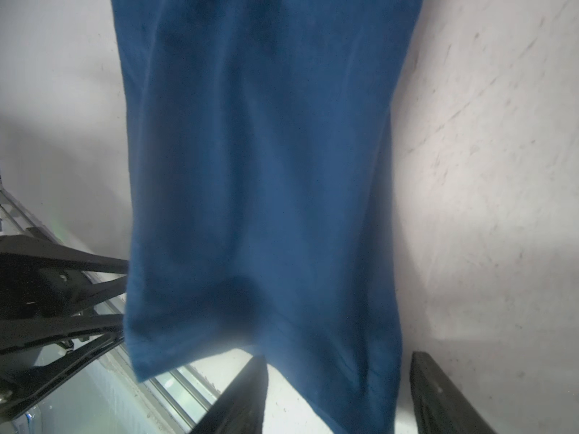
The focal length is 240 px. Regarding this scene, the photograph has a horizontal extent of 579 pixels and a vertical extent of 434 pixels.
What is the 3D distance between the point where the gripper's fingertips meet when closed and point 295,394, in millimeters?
50

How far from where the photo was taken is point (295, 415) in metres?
0.129

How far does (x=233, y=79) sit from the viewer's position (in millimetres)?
107

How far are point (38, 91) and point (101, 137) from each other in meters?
0.148

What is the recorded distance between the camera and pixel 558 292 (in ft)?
0.216

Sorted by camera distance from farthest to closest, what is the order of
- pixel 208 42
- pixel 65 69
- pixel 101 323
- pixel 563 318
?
pixel 65 69 > pixel 101 323 > pixel 208 42 > pixel 563 318

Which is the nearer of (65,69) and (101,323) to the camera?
(101,323)

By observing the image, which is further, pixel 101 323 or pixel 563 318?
pixel 101 323

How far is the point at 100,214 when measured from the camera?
23.8cm

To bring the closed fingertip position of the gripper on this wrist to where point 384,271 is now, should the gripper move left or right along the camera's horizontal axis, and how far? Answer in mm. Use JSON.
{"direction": "right", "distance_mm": 23}

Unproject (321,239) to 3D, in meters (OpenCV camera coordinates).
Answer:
(0.014, 0.009, 0.097)

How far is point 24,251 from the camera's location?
0.576 feet

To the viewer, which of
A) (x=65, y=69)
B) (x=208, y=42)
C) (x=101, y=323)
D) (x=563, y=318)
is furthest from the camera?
(x=65, y=69)

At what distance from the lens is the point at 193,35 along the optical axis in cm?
11.2

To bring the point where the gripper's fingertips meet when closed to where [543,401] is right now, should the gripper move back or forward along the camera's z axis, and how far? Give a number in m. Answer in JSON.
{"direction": "back", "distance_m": 0.023}

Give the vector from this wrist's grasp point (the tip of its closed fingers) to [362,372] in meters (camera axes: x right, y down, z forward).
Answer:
(0.015, 0.006, 0.003)

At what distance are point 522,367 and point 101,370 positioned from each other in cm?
35.2

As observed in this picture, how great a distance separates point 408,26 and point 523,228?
71mm

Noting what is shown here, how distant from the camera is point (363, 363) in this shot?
0.095 m

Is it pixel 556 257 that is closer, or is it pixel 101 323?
pixel 556 257

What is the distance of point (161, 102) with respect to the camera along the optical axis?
11.7cm

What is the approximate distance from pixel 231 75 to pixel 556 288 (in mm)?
136

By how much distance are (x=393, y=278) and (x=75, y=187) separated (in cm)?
30.6

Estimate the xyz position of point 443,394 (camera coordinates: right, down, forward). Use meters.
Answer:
(0.043, 0.046, 0.063)

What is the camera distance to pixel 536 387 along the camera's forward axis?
70mm

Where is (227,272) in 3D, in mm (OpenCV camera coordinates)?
(-29, 25, 121)

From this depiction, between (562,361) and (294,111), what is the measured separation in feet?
0.397
